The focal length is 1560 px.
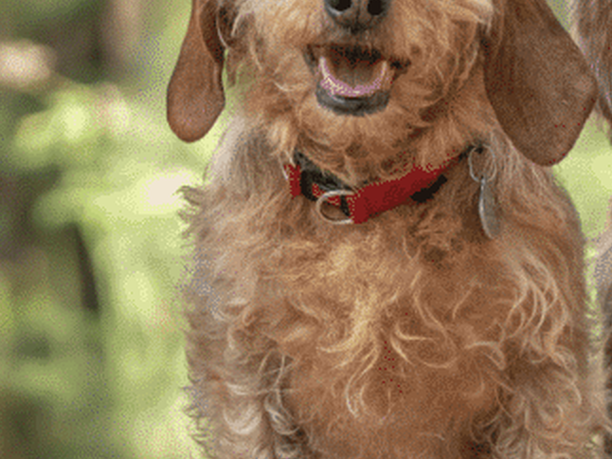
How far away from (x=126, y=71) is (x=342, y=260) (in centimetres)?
775

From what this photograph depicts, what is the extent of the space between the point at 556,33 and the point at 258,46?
581mm

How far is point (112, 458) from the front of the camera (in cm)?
692

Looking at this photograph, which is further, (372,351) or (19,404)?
(19,404)

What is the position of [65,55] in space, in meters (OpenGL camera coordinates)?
(-1.16, 0.85, -7.93)

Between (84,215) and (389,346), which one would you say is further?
(84,215)

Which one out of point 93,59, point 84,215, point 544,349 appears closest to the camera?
point 544,349

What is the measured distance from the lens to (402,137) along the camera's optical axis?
9.97 ft

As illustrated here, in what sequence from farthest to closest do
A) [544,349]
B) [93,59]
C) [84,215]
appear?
[93,59]
[84,215]
[544,349]

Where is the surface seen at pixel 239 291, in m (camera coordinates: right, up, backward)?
(-0.13, -0.12, -3.17)

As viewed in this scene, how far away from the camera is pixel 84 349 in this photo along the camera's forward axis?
7.30 m

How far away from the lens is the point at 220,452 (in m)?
3.22

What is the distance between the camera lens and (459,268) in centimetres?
308

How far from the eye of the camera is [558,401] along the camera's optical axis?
3094 mm

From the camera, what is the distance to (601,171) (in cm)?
761

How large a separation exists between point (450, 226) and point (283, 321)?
384 mm

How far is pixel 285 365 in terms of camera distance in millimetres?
3220

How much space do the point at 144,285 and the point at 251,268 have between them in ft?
12.5

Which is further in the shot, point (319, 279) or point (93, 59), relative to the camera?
point (93, 59)

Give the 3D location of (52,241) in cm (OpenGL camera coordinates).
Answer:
(-122, -6, -792)

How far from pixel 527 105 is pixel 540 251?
313mm

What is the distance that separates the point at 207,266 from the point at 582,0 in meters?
1.03

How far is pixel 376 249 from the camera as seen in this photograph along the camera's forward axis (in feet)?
10.2
